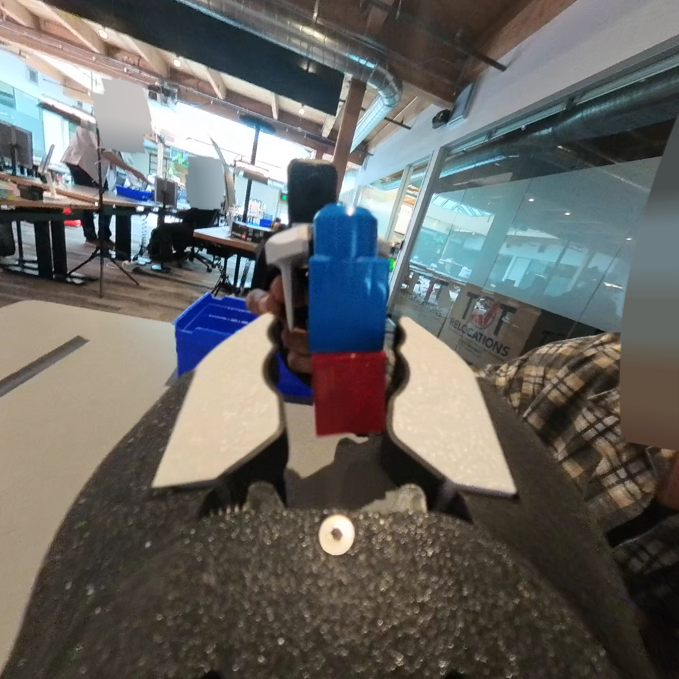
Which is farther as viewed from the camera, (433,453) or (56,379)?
(56,379)

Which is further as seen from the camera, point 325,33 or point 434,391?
point 325,33

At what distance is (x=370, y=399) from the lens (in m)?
0.123

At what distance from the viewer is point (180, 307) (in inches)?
107.04

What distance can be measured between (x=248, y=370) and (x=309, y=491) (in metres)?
0.307

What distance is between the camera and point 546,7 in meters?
2.308

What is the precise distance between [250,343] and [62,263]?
363.2 cm

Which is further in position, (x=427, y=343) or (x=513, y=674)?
(x=427, y=343)

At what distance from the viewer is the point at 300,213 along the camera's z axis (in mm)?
259

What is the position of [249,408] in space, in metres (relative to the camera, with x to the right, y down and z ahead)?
(-0.025, 0.019, 0.078)

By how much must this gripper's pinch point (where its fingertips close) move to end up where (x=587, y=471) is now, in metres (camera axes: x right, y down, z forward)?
(0.271, 0.153, 0.166)

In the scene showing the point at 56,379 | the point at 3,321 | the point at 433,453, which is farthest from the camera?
the point at 3,321

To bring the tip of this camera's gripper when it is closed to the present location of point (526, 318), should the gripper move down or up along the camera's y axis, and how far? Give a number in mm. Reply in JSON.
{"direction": "up", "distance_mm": 159}

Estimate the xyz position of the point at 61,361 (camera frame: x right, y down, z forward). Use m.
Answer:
(-0.430, 0.035, 0.441)

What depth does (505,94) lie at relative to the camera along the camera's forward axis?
265.9 centimetres

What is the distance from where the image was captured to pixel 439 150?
3.687 m

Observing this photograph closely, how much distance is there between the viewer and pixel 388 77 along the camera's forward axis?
3059mm

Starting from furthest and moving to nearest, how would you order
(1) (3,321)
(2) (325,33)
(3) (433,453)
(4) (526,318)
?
1. (2) (325,33)
2. (4) (526,318)
3. (1) (3,321)
4. (3) (433,453)

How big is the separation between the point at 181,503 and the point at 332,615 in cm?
3.5

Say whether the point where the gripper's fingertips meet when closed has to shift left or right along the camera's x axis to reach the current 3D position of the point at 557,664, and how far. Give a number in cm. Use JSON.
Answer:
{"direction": "right", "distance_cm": 2.9}

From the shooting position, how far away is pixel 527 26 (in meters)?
2.473

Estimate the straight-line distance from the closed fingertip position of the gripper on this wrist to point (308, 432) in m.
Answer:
0.339

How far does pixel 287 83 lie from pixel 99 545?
4493 millimetres

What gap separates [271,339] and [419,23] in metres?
3.827

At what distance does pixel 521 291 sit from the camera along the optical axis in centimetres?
234.3

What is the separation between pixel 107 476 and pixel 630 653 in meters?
0.096

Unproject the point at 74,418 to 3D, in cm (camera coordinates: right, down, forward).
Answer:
(-32.7, 9.7, 35.1)
